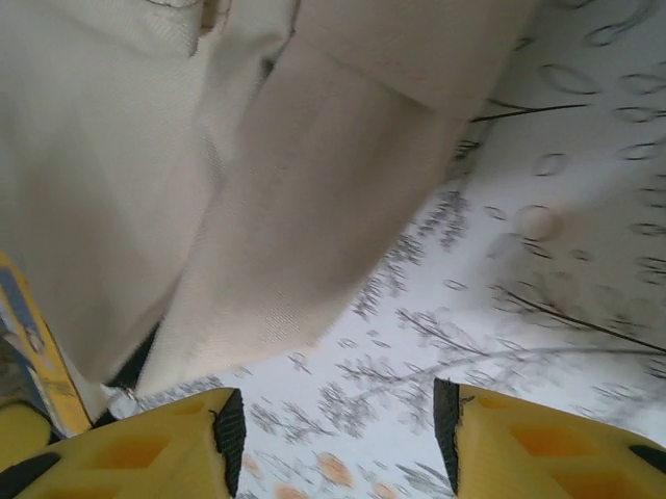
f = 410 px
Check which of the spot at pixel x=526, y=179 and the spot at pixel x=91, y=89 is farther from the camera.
the spot at pixel x=91, y=89
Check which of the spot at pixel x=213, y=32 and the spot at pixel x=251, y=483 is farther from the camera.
the spot at pixel x=251, y=483
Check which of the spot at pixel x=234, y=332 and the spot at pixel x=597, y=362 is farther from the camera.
the spot at pixel x=234, y=332
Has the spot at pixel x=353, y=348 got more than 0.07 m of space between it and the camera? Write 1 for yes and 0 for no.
1
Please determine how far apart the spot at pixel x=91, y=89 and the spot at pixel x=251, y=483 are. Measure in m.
0.224 m
